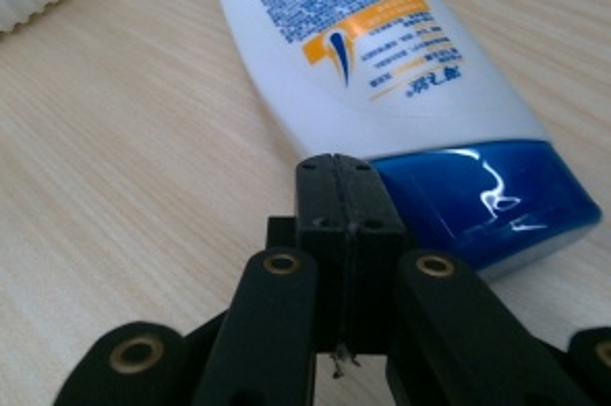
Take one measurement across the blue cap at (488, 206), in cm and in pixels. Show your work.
True size ≈ 2.6 cm
Edges: (479, 145), (497, 264)
Size in pixels = √((497 - 479)² + (264 - 145)²) = 120 px
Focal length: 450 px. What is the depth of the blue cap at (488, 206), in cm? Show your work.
Depth = focal length × true size / size in pixels = 450 × 2.6 / 120 = 9.8 cm
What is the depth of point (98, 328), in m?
0.125
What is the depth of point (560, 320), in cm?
11.0
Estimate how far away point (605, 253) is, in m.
0.116
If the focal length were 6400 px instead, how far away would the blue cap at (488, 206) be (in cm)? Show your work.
Depth = focal length × true size / size in pixels = 6400 × 2.6 / 120 = 138.7 cm
